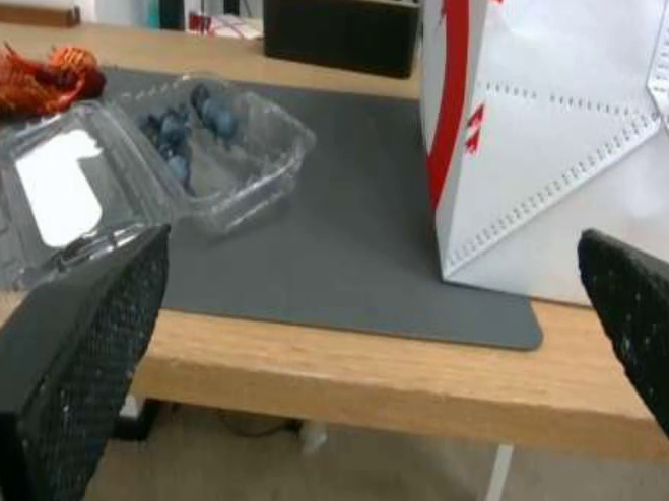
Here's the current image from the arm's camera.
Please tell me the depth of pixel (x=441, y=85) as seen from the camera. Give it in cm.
around 33.4 cm
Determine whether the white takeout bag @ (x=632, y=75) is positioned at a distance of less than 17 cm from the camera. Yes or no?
no
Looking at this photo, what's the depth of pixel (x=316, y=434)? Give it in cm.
around 123.1 cm
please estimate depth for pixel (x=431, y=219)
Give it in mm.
around 373 mm
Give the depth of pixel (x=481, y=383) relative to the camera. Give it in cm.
around 24.7 cm
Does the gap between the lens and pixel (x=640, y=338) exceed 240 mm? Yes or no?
no
